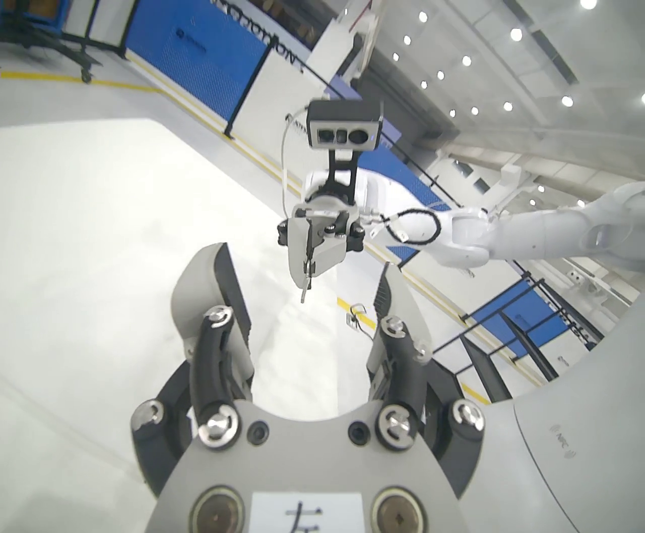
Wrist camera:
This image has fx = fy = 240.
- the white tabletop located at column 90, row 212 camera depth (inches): 11.4
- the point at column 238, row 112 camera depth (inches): 108.4
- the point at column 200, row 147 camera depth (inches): 87.4
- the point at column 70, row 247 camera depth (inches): 9.7
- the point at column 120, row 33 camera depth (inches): 86.3
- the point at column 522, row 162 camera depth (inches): 177.8
